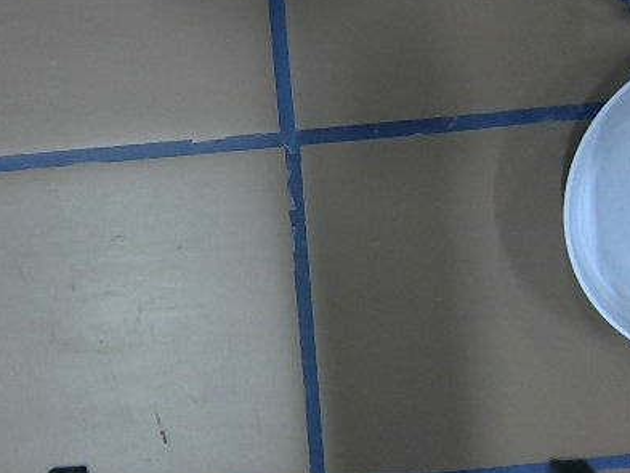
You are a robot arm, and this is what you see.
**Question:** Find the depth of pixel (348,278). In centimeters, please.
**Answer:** 49.6

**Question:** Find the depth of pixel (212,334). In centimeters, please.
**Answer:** 49.6

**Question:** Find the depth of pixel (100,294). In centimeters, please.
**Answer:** 48.6

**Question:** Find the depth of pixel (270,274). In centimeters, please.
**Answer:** 49.2

